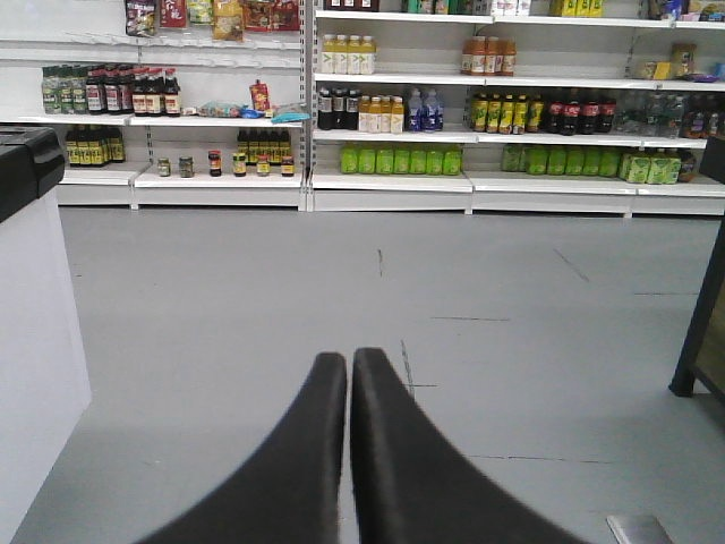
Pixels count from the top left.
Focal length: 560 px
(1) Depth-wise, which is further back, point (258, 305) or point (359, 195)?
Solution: point (359, 195)
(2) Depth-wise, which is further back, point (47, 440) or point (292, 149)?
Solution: point (292, 149)
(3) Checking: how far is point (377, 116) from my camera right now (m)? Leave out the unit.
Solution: 2.9
